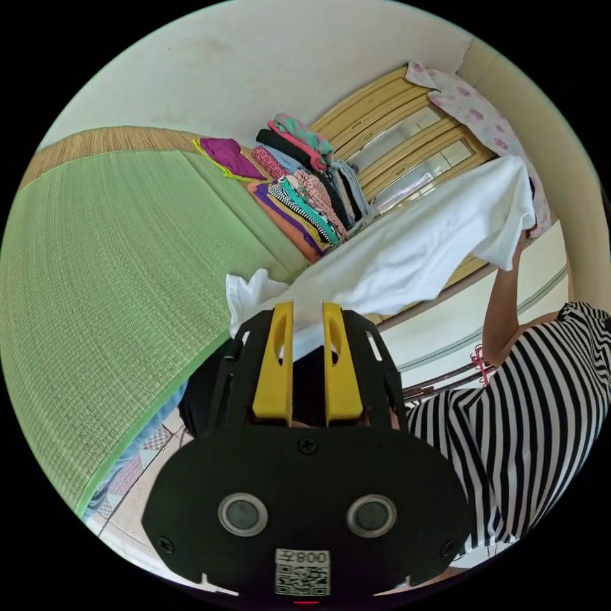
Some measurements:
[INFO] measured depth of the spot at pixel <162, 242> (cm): 28.4
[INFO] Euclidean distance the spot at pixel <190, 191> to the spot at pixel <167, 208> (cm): 12.9
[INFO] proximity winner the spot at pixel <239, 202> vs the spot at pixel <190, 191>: spot at pixel <190, 191>
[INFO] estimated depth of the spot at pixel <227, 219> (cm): 46.3
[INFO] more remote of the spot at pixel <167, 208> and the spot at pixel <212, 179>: spot at pixel <212, 179>
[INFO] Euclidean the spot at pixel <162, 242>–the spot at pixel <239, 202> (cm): 36.6
